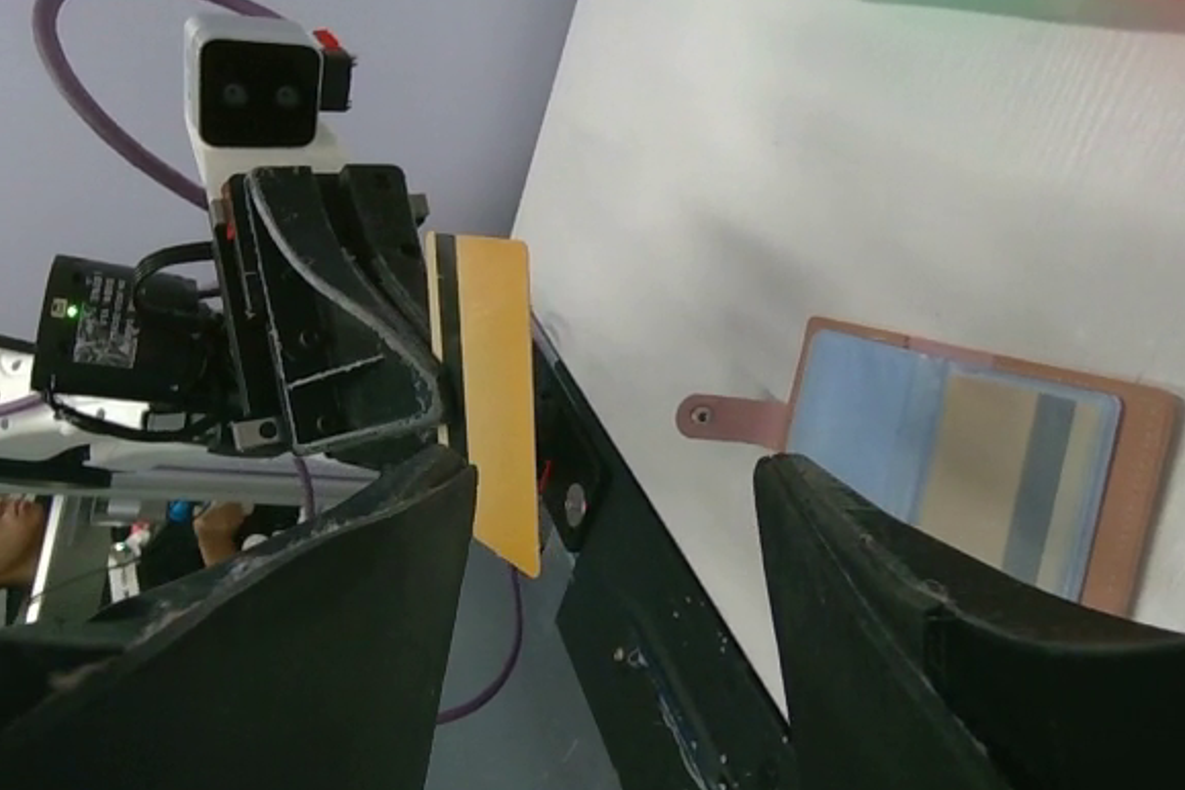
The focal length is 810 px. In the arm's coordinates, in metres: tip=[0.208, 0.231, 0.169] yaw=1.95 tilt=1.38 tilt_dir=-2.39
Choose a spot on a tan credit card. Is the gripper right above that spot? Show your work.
Tan credit card: at (479, 310)
Where the gripper would land: (1128, 500)
Offset right in the image ≈ -0.059 m
Offset up in the image ≈ 0.045 m
Image right, in the arm's axes = (cos(yaw), sin(yaw)) = (cos(1.95), sin(1.95)) = (-0.370, 0.929)
Image up, in the arm's axes = (-sin(yaw), cos(yaw)) = (-0.929, -0.370)
Move = offset right * image right + offset up * image up = -0.059 * (-0.370, 0.929) + 0.045 * (-0.929, -0.370) = (-0.020, -0.071) m
Goal = tip + move = (0.208, 0.231) + (-0.020, -0.071) = (0.188, 0.160) m
Distance to move = sqrt((-0.020)^2 + (-0.071)^2) = 0.074 m
Lined up (within 0.02 m)? 0.074 >= 0.02, so no
